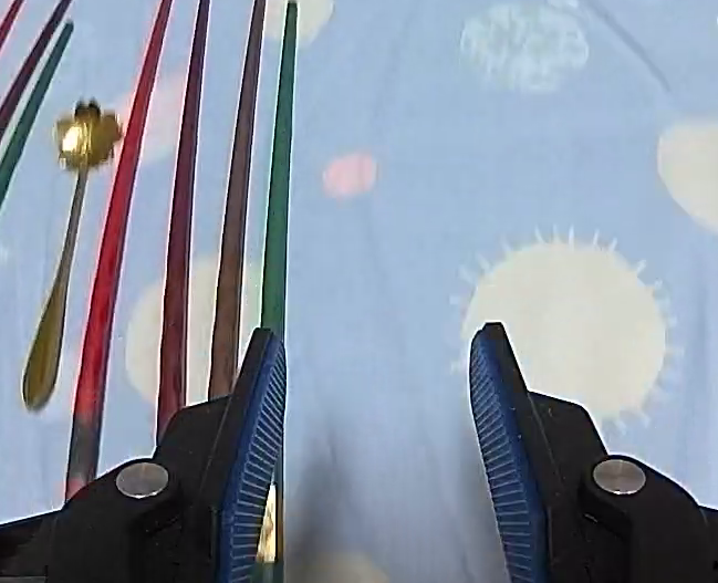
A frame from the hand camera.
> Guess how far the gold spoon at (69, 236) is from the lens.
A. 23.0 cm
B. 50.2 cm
A
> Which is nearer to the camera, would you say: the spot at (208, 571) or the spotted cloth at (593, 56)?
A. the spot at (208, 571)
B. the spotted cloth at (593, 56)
A
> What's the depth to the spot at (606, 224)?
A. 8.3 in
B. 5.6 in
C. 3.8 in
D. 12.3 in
A
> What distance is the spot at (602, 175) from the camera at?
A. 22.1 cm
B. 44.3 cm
A
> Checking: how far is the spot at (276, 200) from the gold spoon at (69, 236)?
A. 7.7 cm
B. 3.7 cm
A
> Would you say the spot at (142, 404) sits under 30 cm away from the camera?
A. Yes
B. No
A
